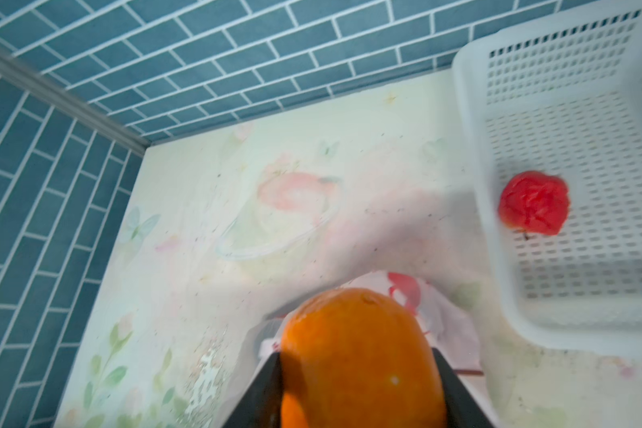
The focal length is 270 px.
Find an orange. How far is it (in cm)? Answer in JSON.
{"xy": [362, 381], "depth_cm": 6.8}
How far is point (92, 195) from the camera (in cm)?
64.2
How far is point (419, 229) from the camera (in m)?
0.41
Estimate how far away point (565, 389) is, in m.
0.30
